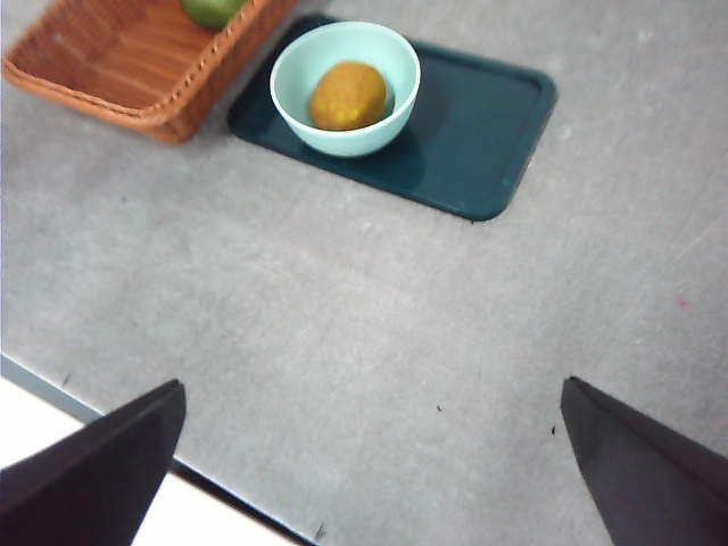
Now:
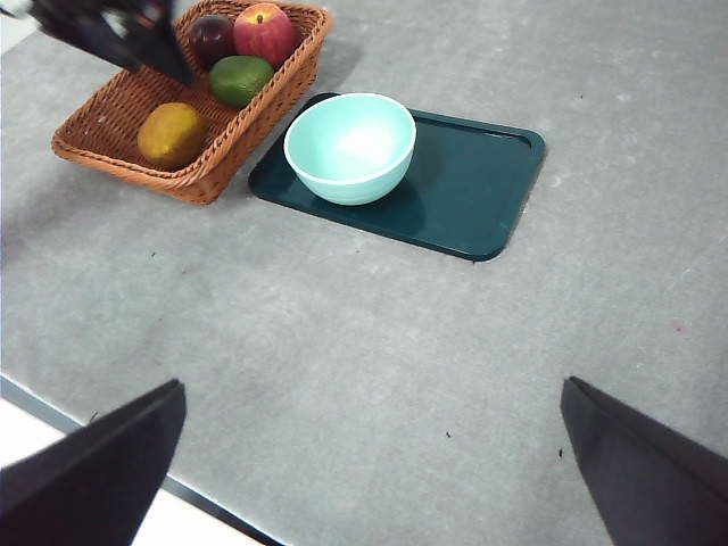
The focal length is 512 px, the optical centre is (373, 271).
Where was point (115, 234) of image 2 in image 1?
[80, 176]
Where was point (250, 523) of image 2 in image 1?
[235, 494]
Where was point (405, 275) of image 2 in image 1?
[398, 235]
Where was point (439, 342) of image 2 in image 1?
[433, 310]
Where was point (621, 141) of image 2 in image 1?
[639, 88]
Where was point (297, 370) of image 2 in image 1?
[282, 335]
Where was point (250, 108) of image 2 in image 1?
[228, 33]
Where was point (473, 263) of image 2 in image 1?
[472, 223]
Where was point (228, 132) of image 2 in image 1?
[202, 62]
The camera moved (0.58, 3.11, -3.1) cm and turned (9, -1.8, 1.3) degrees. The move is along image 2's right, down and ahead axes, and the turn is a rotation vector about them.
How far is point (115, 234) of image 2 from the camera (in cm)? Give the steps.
In image 1: (80, 176)
Lens distortion: small
With the camera's turn undone = (80, 176) rotated by (-9, 1.8, -1.3) degrees = (104, 265)
Shift in y = 265 - 234 = 31 px
Pixels from centre = 265 - 271 = -6 px
Depth = (focal length * move down - pixels from centre * move ahead) / shift = (512 * 3.11 - (-6) * (-3.1)) / 31 = (1592.32 - 18.6) / 31 = 1573.72 / 31 = 50.8 cm
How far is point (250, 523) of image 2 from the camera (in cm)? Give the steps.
In image 1: (235, 494)
Lens distortion: small
With the camera's turn undone = (235, 494) rotated by (-9, 1.8, -1.3) degrees = (247, 598)
Shift in y = 598 - 523 = 75 px
Pixels from centre = 598 - 271 = 327 px
Depth = (focal length * move down - pixels from centre * move ahead) / shift = (512 * 3.11 - 327 * (-3.1)) / 75 = (1592.32 - (-1013.7)) / 75 = 2606.02 / 75 = 34.7 cm
